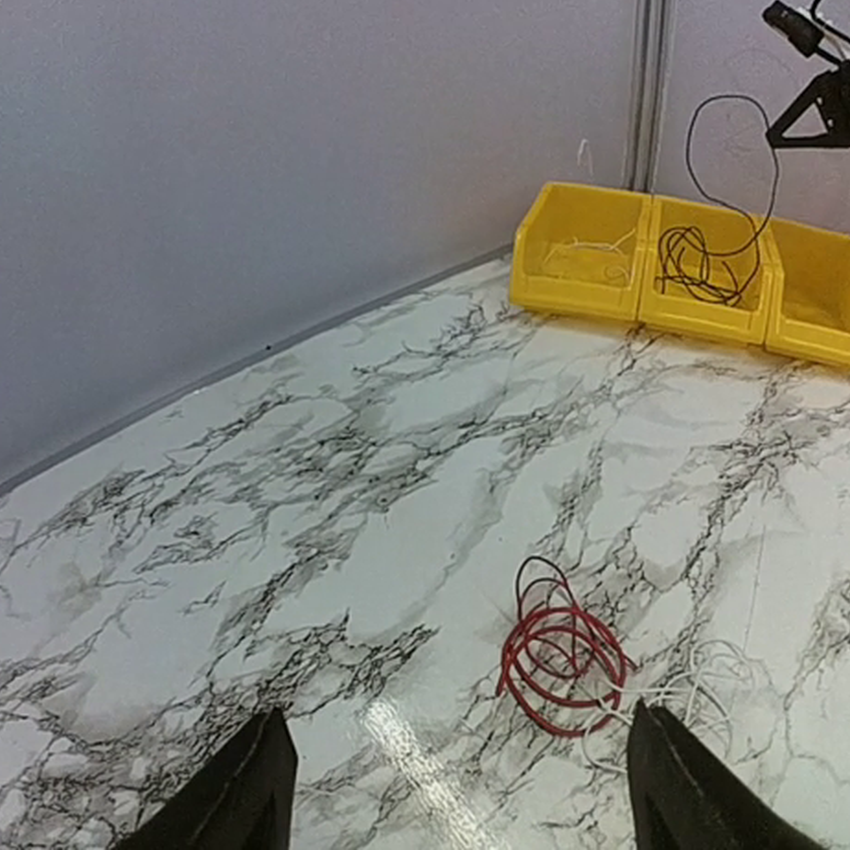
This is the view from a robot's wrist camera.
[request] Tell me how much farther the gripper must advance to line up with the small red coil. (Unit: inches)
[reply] 7.8 in
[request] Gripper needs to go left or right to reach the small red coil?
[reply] Right
